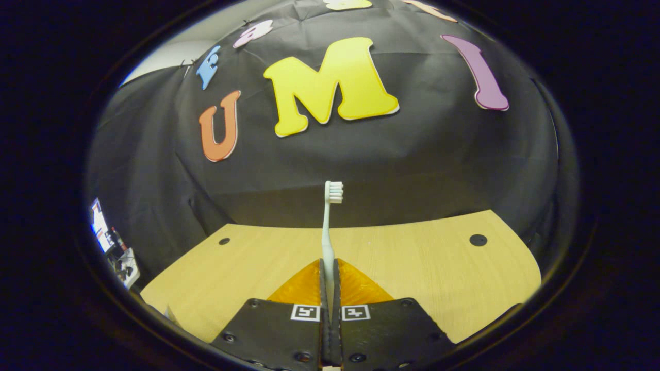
The image puts the point at [439, 176] at a depth of 13.9 in.
The image puts the point at [218, 125] at a depth of 20.4 in.
The image puts the point at [225, 266] at a depth of 15.0 in.
The image puts the point at [370, 193] at a depth of 17.1 in.
